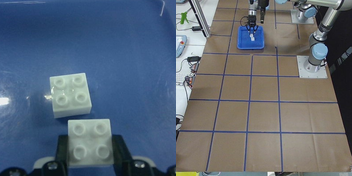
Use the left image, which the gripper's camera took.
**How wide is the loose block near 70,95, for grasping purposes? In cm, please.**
3.1 centimeters

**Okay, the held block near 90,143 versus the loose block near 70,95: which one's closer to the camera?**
the held block

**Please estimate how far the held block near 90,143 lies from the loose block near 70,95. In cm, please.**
4.3 centimeters

